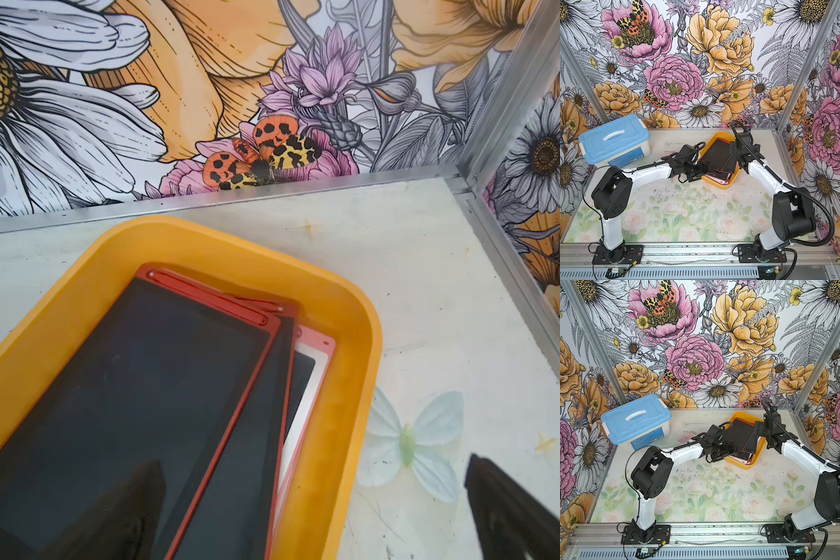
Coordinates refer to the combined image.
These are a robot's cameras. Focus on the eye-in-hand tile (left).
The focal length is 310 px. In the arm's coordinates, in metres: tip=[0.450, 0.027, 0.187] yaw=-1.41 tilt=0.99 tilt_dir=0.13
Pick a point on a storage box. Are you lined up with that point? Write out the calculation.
Storage box: pixel (342, 412)
Going straight down, the gripper lands at: (307, 482)
Gap right in the picture ≈ 0.024 m
Gap up in the picture ≈ 0.044 m
Picture right, in the arm's axes = (cos(yaw), sin(yaw)) = (cos(-1.41), sin(-1.41)) = (0.160, -0.987)
Picture up, in the arm's axes = (-sin(yaw), cos(yaw)) = (0.987, 0.160)
Move = gap right × picture right + gap up × picture up = 0.024 × (0.160, -0.987) + 0.044 × (0.987, 0.160) = (0.047, -0.017) m
Goal = tip + move = (0.450, 0.027) + (0.047, -0.017) = (0.497, 0.010) m
Length of the move = √(0.047² + (-0.017)²) = 0.050 m
Lined up (within 0.02 m)? 0.050 ≥ 0.02, so no
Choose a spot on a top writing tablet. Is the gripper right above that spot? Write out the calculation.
Top writing tablet: pixel (128, 388)
Going straight down, the gripper lands at: (307, 482)
Gap right in the picture ≈ -0.148 m
Gap up in the picture ≈ 0.061 m
Picture right, in the arm's axes = (cos(yaw), sin(yaw)) = (cos(-1.41), sin(-1.41)) = (0.160, -0.987)
Picture up, in the arm's axes = (-sin(yaw), cos(yaw)) = (0.987, 0.160)
Move = gap right × picture right + gap up × picture up = -0.148 × (0.160, -0.987) + 0.061 × (0.987, 0.160) = (0.037, 0.156) m
Goal = tip + move = (0.450, 0.027) + (0.037, 0.156) = (0.487, 0.183) m
Length of the move = √(0.037² + 0.156²) = 0.160 m
Lined up (within 0.02 m)? 0.160 ≥ 0.02, so no
